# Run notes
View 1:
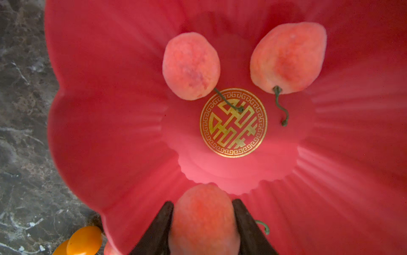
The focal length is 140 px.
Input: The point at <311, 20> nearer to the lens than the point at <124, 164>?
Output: Yes
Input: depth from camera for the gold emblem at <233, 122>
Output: 12.9 cm
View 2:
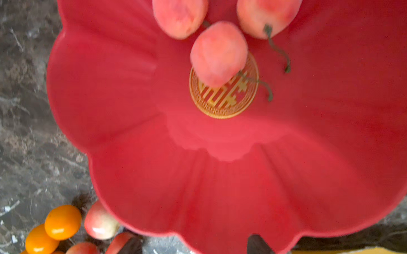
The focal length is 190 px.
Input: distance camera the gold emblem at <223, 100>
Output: 17.1 cm
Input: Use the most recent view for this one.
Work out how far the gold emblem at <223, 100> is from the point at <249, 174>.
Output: 6.4 cm
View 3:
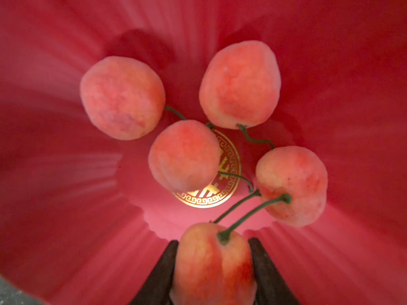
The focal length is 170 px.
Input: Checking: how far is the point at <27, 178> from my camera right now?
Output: 11.3 cm
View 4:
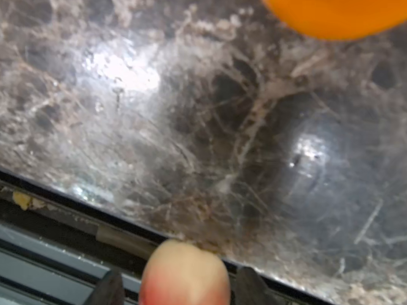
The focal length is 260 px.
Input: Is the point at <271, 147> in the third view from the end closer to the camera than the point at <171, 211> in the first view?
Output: No
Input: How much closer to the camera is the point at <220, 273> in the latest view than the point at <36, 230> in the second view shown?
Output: 8.9 cm
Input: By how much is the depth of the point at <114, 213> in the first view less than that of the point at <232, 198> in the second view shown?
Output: 4.3 cm
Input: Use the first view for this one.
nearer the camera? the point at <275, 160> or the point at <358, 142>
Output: The point at <358, 142>
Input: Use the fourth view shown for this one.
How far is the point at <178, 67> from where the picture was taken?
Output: 7.0 cm
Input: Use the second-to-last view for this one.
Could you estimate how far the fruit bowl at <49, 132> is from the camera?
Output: 11.2 cm
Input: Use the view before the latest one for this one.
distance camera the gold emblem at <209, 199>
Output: 13.3 cm
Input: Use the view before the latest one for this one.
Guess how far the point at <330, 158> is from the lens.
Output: 9.7 cm
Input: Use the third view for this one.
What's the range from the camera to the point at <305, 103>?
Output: 9.7 cm
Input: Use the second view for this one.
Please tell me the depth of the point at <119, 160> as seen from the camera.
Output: 15.2 cm
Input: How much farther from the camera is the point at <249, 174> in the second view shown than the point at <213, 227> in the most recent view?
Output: 6.4 cm
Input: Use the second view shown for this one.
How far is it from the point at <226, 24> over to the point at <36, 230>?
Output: 26.7 cm
